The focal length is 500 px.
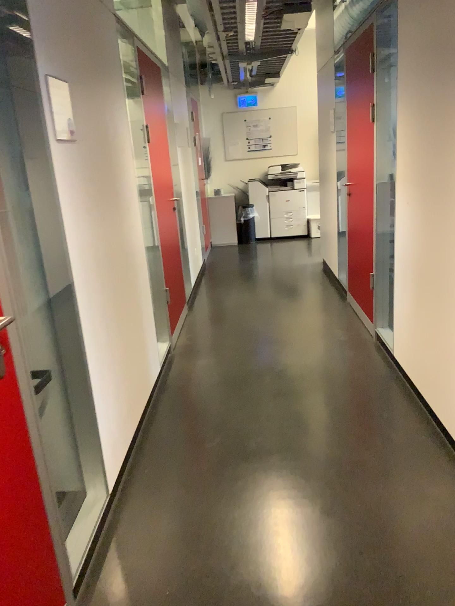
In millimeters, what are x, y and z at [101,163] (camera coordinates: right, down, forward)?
(-570, -609, 2305)

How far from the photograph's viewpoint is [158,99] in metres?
4.04

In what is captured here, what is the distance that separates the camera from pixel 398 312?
2.77 metres

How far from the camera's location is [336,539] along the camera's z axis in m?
1.86

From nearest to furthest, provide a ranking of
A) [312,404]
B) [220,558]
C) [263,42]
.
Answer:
[220,558], [312,404], [263,42]

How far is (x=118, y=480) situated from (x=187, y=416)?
25.8 inches

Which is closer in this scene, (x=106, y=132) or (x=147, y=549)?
(x=147, y=549)

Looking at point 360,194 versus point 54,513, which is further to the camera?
point 360,194

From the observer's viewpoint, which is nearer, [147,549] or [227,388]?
[147,549]

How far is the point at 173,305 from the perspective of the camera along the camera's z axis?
12.9 feet

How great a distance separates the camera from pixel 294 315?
437 cm

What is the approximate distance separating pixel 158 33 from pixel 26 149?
9.73 feet

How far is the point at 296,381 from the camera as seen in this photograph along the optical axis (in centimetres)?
313

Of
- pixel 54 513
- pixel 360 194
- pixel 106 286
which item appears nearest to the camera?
pixel 54 513

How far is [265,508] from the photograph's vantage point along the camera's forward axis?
2.05 m

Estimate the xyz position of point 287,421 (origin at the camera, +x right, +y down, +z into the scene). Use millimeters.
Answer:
(322, 668, 2689)

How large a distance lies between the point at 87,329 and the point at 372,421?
1543mm

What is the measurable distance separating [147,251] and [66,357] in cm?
164

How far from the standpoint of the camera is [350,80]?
3816mm

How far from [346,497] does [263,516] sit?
36 cm

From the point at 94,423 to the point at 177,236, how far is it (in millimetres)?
2499

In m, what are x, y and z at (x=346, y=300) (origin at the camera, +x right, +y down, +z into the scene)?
(1.10, 0.04, 4.62)

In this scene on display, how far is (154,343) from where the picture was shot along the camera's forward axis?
324cm
